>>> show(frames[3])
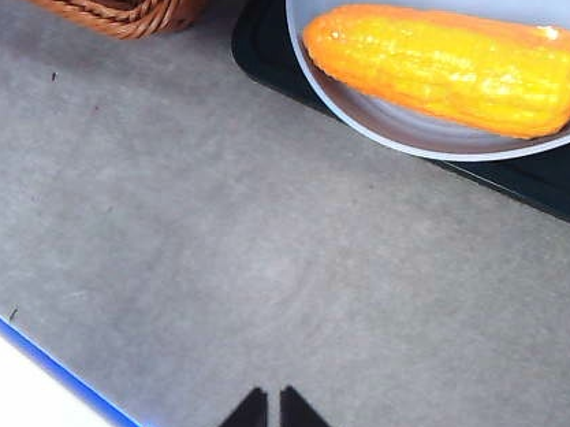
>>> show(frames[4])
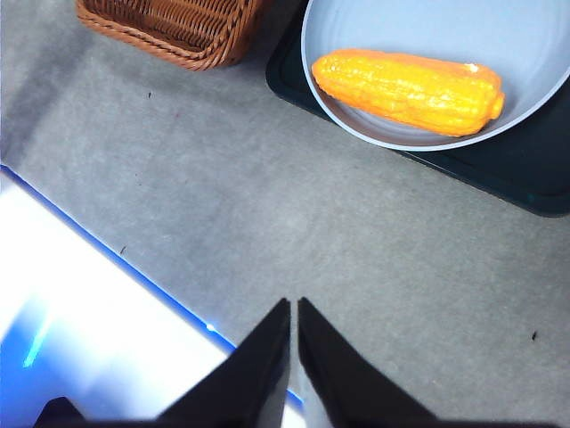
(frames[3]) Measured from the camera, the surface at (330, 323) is thirty-one centimetres away.
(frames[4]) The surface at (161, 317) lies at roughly thirty-six centimetres from the camera.
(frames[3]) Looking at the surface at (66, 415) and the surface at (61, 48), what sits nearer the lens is the surface at (66, 415).
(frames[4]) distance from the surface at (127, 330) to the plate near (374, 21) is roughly thirty-five centimetres
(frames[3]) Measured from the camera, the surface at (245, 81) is thirty-seven centimetres away.
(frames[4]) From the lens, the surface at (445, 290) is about twenty-eight centimetres away.
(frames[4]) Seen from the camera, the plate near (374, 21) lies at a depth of thirty-three centimetres.
